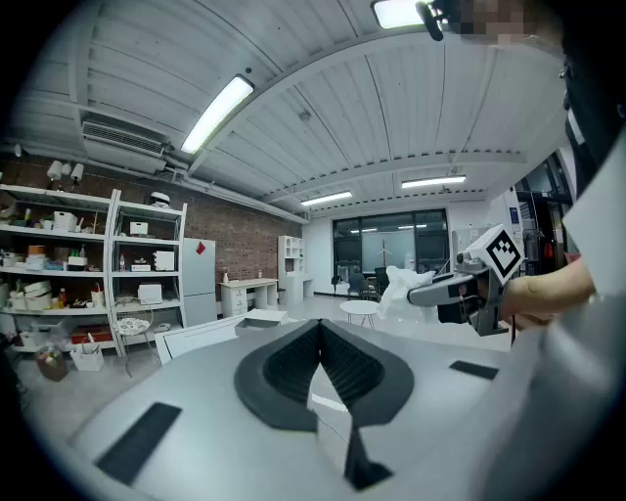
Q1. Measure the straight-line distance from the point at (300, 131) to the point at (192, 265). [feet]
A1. 8.0 ft.

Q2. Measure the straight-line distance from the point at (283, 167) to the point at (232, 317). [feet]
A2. 8.3 ft.

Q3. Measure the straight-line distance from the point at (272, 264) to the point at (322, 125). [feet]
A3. 11.3 ft.

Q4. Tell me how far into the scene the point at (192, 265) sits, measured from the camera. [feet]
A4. 5.9 ft.

